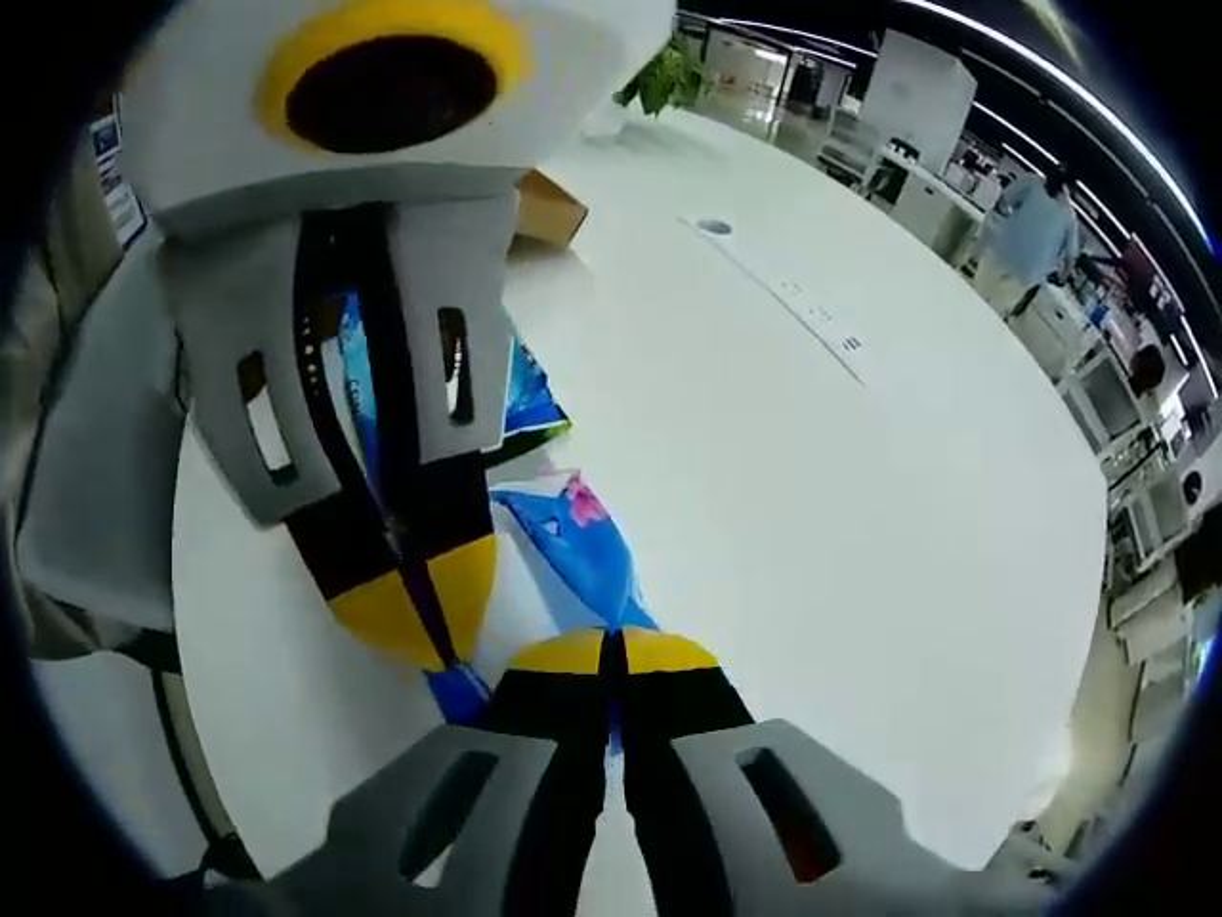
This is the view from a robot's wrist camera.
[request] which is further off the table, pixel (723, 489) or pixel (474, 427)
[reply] Pixel (474, 427) is higher.
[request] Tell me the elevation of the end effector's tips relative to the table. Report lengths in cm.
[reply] The tips are 6.3 centimeters up.
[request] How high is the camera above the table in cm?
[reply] The camera is at 19.9 centimeters.
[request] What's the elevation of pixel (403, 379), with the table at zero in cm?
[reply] It's 13.9 centimeters up.
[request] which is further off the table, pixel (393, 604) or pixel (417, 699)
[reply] Pixel (393, 604) is higher.
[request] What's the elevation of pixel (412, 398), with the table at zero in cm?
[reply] It's 13.6 centimeters up.
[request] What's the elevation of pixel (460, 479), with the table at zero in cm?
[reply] It's 11.8 centimeters up.
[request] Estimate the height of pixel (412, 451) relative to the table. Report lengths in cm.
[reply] It's 12.8 centimeters up.
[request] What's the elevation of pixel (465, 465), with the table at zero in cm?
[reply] Its height is 12.0 centimeters.
